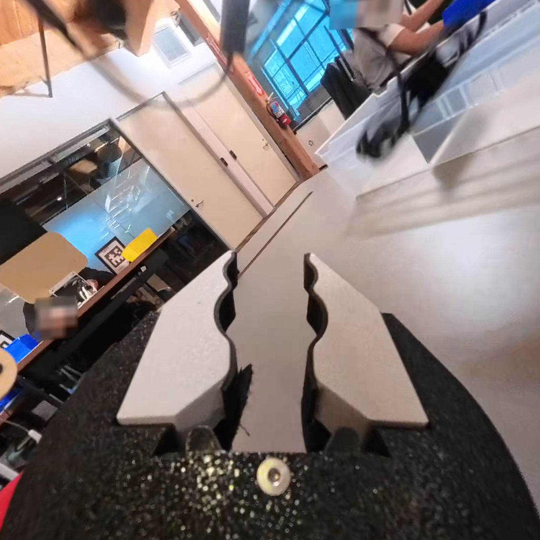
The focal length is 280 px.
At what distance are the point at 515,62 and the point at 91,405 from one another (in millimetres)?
398

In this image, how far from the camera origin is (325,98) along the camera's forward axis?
477.3 cm

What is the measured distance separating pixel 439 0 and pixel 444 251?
6.633ft

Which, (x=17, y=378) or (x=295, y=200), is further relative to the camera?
(x=17, y=378)

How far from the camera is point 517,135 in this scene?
301mm

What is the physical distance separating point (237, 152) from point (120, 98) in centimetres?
178.9

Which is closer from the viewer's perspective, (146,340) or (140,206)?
(146,340)

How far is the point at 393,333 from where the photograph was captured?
0.085 m

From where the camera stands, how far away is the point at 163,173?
4.013 metres

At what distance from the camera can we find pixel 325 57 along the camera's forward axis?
187.52 inches

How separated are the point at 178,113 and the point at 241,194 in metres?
1.492

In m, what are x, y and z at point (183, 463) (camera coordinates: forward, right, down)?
(0.049, -0.016, 0.036)

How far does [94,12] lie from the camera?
3.708m

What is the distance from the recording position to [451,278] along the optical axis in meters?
0.211

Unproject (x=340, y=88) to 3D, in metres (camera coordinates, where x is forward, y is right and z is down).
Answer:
(1.881, 0.462, -1.177)

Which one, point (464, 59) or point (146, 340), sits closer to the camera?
point (146, 340)

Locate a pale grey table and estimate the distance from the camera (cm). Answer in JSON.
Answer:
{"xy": [460, 310], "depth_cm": 18.5}

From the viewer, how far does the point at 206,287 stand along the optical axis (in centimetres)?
10.5
